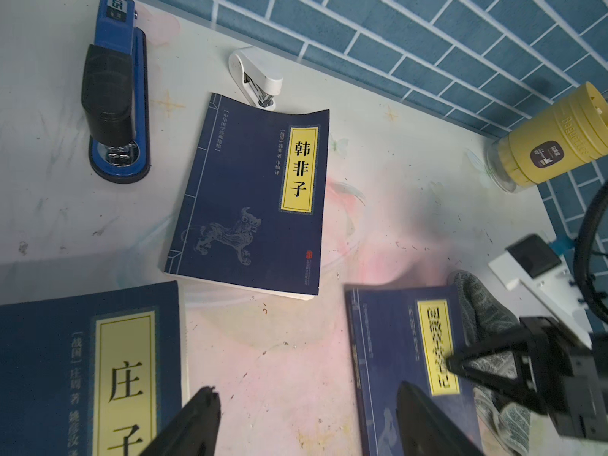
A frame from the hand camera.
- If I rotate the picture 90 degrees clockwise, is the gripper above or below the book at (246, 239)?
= below
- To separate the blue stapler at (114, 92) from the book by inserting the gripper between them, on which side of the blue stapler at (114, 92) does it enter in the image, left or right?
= right
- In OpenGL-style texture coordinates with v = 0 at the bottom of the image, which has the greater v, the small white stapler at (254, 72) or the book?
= the small white stapler
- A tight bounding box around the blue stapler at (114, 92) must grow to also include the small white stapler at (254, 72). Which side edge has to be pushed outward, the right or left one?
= right
